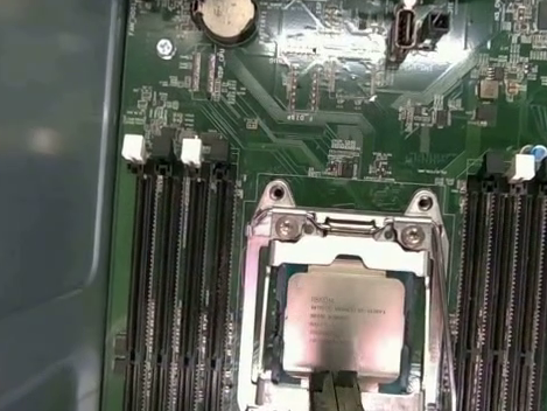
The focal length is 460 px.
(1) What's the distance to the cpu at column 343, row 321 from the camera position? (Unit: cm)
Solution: 16.8
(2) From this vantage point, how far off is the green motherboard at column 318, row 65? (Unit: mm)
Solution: 175
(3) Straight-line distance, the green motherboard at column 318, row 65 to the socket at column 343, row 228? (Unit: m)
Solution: 0.063
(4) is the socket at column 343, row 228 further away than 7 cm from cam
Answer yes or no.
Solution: yes
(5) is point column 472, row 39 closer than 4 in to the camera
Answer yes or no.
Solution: no
